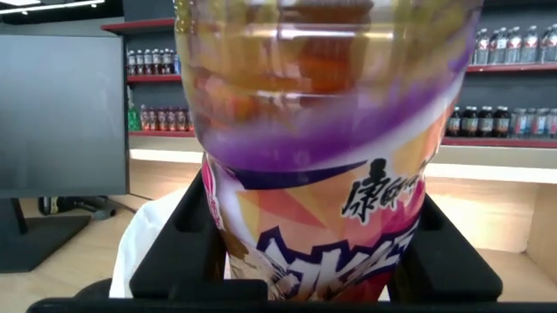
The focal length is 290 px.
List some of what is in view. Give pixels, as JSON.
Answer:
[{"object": "bottle", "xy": [318, 130]}]

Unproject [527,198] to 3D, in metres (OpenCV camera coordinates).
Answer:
(0.400, 0.068, 0.463)

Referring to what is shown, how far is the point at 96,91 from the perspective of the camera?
0.501 metres

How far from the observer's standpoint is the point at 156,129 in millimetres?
1854

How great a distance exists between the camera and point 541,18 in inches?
55.45

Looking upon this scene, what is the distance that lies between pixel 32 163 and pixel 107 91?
18.1 centimetres

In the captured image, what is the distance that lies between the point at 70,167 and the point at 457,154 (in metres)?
0.635

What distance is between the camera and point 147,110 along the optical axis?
1822mm

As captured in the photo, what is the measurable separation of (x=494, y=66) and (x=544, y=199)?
136.7cm

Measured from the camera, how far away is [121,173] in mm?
503

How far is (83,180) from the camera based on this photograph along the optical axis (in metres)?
0.500

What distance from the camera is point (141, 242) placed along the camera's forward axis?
0.299 m

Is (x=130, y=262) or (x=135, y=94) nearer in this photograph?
(x=130, y=262)

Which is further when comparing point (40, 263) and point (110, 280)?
point (40, 263)

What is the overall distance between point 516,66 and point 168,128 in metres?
1.989

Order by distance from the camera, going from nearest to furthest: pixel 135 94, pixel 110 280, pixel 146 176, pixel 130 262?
pixel 130 262 < pixel 110 280 < pixel 146 176 < pixel 135 94

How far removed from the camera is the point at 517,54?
1465 mm

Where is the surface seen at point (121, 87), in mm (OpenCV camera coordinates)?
(-274, -121, 503)
